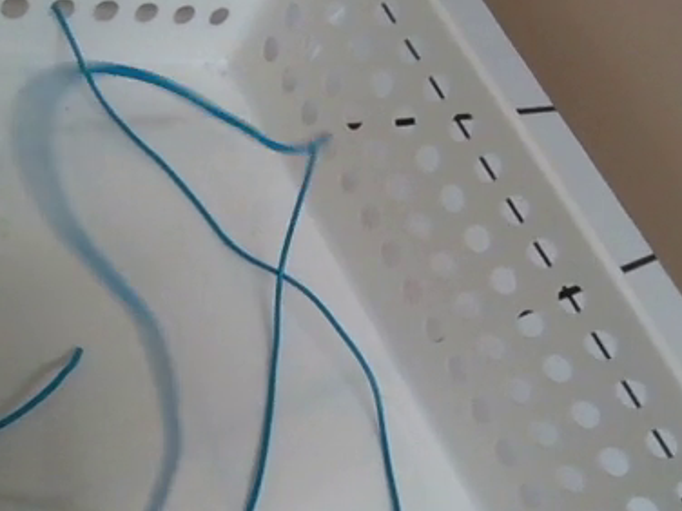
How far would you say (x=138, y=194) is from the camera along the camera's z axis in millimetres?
224

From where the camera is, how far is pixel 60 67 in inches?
8.98

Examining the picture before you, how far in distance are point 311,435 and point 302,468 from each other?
0.43 inches

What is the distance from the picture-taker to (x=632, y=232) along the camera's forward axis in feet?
1.287

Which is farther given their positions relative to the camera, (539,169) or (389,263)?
(389,263)

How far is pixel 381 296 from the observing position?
249mm

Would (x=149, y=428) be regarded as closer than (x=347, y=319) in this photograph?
Yes

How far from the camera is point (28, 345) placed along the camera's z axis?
0.179 m

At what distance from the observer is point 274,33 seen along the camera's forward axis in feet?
0.867

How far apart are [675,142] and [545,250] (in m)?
0.268

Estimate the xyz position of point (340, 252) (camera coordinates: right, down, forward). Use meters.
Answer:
(-0.001, -0.001, 0.256)

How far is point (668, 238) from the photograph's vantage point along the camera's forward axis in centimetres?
43.8

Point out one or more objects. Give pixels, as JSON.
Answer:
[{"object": "loose blue cable", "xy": [274, 334]}]

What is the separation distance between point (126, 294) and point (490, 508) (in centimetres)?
13.4

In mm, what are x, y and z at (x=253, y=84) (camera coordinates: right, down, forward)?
(-33, -64, 273)

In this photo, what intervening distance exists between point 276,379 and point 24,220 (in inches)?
3.38

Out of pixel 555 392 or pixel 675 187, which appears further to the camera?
pixel 675 187

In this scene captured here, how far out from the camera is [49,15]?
21.8cm
